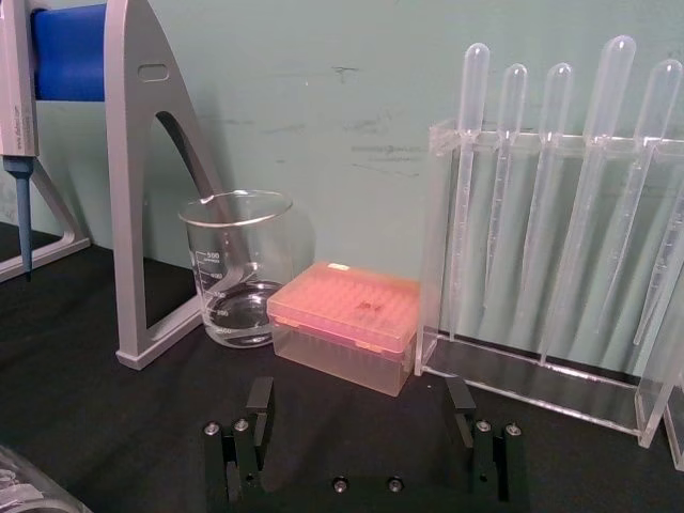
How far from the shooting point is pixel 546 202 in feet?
0.981

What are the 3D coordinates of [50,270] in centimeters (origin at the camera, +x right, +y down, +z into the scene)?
(-35.6, 1.7, 51.5)

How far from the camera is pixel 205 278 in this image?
13.43 inches

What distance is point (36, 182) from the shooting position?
1.714ft

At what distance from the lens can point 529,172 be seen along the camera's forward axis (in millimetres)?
297

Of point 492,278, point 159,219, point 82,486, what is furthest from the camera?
point 159,219

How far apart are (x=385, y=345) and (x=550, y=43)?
0.735ft

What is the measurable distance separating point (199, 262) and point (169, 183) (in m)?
0.182

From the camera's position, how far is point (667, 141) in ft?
0.749

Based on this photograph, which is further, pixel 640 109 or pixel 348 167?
pixel 348 167

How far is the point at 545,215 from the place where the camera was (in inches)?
11.97

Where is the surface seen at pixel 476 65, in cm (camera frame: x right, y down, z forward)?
(8.3, -11.6, 25.5)

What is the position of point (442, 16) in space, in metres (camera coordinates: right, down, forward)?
(0.071, -0.164, 0.284)

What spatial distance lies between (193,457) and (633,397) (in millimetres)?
307

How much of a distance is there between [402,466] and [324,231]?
0.217 m

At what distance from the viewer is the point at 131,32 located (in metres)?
0.290

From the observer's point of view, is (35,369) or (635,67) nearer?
(635,67)

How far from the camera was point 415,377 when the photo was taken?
0.329m

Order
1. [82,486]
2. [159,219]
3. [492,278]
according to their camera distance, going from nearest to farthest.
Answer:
[82,486] → [492,278] → [159,219]

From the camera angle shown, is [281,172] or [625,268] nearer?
[625,268]

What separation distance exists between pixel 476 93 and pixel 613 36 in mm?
83

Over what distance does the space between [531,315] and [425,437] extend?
13.8 centimetres

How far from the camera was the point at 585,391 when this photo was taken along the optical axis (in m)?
0.307
